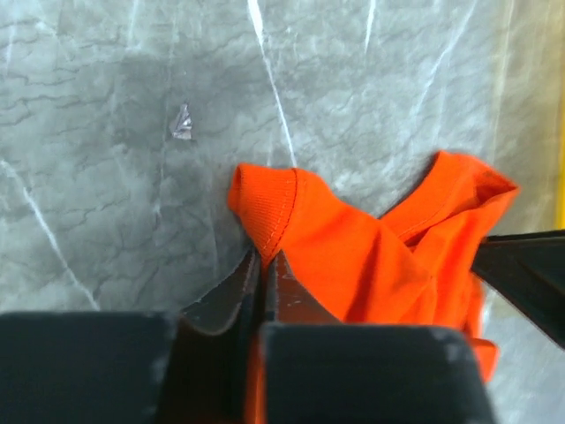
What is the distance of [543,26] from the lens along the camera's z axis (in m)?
0.291

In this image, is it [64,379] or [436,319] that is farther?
[436,319]

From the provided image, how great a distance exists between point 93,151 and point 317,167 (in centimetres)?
9.7

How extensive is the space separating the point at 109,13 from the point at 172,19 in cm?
2.1

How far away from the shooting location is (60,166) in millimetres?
109

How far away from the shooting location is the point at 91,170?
4.50 inches

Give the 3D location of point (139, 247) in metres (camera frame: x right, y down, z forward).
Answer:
(-0.052, 0.012, 0.126)

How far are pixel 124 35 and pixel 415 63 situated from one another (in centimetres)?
16.0

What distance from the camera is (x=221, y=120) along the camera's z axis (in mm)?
138

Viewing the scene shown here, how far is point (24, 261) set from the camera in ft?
0.350

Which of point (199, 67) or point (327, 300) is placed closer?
point (199, 67)

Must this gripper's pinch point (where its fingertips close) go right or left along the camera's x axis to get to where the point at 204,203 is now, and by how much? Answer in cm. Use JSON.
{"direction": "left", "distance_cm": 2.5}

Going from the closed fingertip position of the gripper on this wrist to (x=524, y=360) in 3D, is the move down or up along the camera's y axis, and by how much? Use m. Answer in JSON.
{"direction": "down", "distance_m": 0.136}

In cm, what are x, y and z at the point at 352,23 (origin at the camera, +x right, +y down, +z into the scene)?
(3.6, -9.5, 17.1)

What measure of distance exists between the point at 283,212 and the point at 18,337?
0.363 ft

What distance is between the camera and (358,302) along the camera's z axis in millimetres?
174

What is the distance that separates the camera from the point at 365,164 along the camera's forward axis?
18.8 cm

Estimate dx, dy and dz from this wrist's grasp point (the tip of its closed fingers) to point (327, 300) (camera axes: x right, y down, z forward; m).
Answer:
(0.029, 0.024, 0.018)

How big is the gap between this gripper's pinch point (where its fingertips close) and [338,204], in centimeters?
4.5

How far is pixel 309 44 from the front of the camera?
0.516 ft

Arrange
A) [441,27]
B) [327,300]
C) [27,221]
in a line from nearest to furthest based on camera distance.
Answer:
[27,221]
[327,300]
[441,27]

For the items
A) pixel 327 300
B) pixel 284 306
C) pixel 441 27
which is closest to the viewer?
pixel 284 306

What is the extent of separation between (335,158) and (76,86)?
0.114 meters

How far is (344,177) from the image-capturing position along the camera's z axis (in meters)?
0.180

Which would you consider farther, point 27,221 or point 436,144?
point 436,144

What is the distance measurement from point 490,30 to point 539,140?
0.426 ft

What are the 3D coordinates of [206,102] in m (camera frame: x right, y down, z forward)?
(-0.029, -0.043, 0.134)
